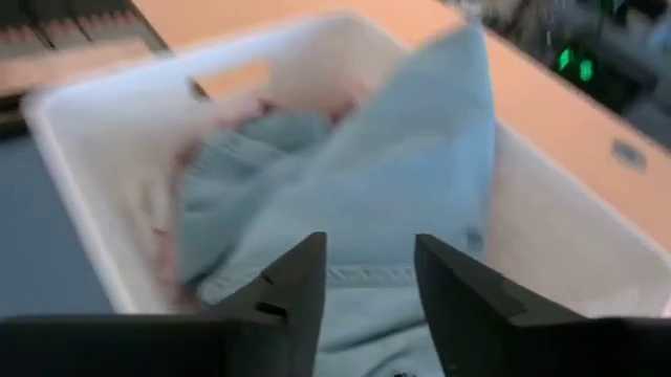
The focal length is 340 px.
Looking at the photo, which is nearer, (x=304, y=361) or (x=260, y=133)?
(x=304, y=361)

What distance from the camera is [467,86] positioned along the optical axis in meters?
0.277

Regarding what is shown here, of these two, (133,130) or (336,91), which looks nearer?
(133,130)

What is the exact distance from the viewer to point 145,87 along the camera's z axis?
0.932ft

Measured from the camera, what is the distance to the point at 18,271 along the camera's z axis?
0.382 meters

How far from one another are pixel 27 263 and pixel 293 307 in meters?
0.484

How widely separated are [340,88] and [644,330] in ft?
1.337

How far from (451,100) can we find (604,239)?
0.165 m

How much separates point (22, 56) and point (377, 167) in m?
0.689

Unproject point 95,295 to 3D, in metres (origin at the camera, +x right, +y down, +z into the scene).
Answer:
(-0.273, 0.120, 0.380)

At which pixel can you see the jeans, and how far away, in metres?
(366, 199), 0.276 metres

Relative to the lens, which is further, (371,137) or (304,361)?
(371,137)

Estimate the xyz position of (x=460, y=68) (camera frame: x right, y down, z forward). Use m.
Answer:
(0.104, -0.102, 0.283)

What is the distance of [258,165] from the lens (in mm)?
323

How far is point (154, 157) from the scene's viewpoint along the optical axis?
1.055 ft

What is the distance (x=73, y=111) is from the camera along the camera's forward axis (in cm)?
25.3

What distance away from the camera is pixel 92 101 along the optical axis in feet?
0.860

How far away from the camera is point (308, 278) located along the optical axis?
0.243ft
